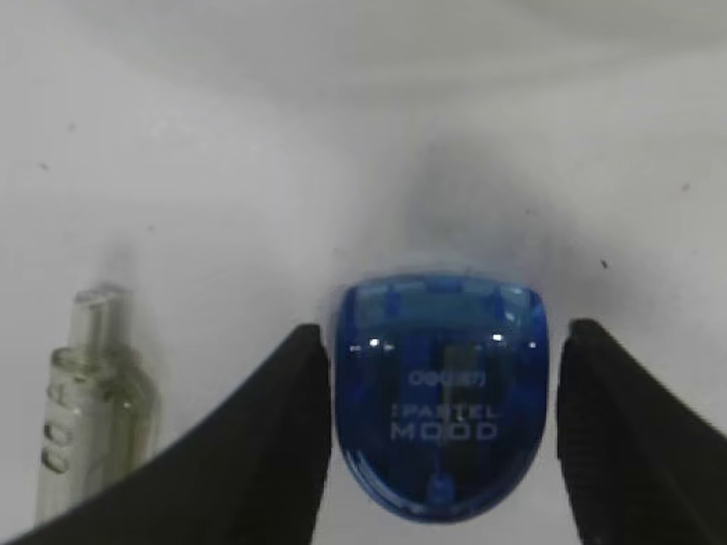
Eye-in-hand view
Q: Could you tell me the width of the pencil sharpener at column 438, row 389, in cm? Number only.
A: 3.7
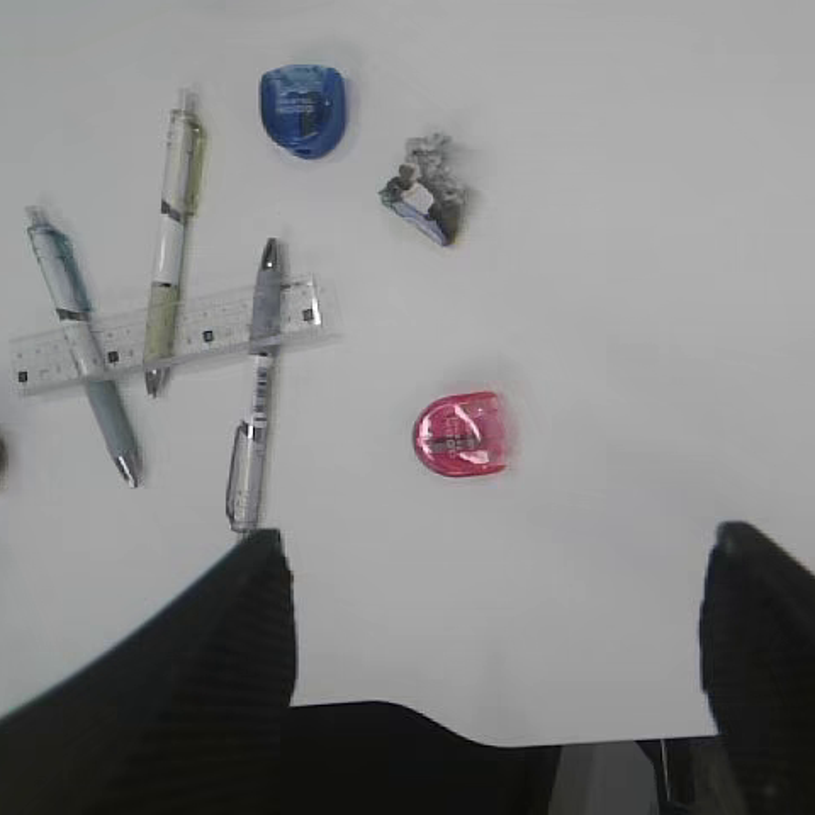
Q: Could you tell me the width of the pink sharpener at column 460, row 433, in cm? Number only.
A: 4.0
